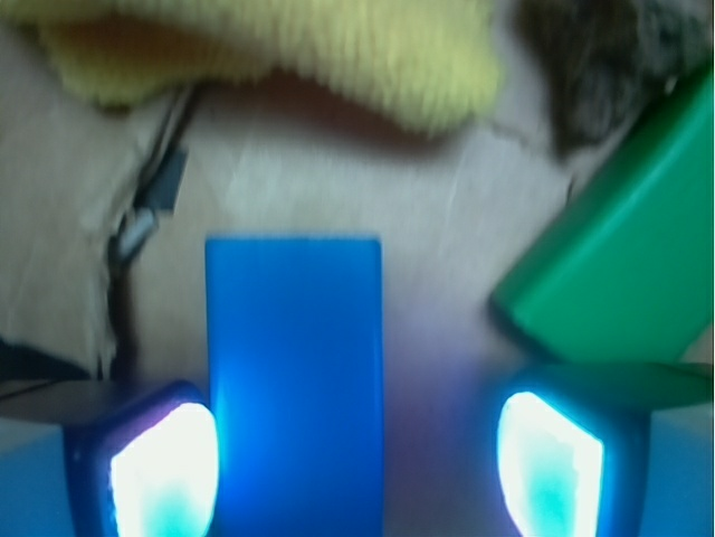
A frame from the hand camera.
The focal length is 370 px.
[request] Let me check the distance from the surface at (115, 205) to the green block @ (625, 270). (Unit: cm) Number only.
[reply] 9.0
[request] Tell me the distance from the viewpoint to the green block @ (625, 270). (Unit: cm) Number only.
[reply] 5.8
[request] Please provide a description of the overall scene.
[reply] A blue rectangular block lies on a worn, pale brown surface between two brightly lit gripper fingers. A green block rests to the right, and a yellow textured cloth lies along the top. A dark, rough-looking object is in the upper right, and the surface has a dark, torn-looking seam on the left.
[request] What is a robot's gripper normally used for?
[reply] It is normally used for grasping and moving objects.
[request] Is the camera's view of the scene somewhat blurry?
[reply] Yes, it is somewhat blurry.
